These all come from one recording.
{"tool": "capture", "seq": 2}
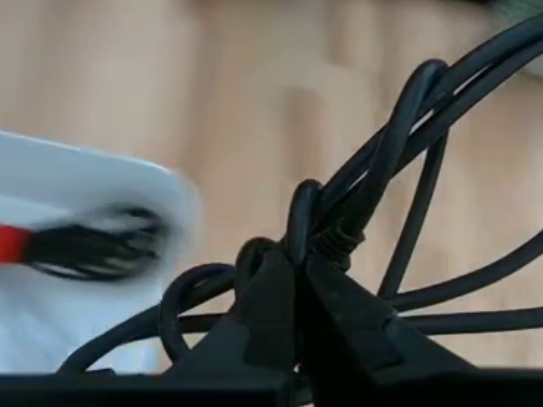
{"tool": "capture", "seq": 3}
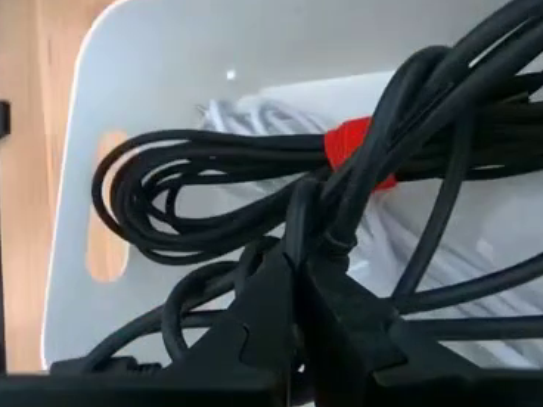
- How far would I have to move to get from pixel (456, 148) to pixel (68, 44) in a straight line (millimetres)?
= 270
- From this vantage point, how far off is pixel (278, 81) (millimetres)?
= 214
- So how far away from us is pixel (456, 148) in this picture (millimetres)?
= 128
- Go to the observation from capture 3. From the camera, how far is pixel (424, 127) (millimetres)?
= 107
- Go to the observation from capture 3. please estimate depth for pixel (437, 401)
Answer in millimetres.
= 47
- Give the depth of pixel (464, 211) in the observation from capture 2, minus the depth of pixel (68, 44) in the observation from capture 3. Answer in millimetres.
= 58
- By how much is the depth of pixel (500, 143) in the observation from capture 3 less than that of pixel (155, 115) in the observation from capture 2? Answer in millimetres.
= 208
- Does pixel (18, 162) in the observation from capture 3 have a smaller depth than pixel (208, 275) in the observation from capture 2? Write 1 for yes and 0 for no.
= 0
